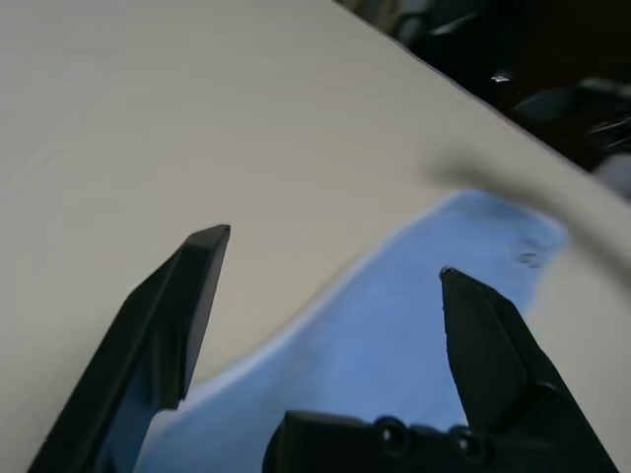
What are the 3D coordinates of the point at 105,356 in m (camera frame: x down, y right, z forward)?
(0.021, -0.037, 0.068)

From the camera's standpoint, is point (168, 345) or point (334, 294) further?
point (334, 294)

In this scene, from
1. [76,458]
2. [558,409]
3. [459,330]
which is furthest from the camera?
[459,330]

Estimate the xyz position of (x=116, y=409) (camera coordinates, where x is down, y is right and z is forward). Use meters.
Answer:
(0.027, -0.031, 0.061)

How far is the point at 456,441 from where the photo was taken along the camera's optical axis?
0.06 meters

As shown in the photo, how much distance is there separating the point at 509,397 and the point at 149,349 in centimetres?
7.6

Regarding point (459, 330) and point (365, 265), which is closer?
point (459, 330)

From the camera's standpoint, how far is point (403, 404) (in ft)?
0.82

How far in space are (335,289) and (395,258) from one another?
0.222 ft

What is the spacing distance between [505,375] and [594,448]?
0.02m

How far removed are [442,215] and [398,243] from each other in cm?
7.4

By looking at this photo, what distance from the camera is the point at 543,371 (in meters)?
0.08

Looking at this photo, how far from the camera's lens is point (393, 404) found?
248 mm

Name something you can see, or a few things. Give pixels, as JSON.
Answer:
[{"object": "towel", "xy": [394, 364]}]

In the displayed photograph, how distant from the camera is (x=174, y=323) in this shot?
0.258 ft

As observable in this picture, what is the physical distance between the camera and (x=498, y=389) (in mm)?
89

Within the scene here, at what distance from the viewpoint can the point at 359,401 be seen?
24.1 cm

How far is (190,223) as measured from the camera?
0.29m
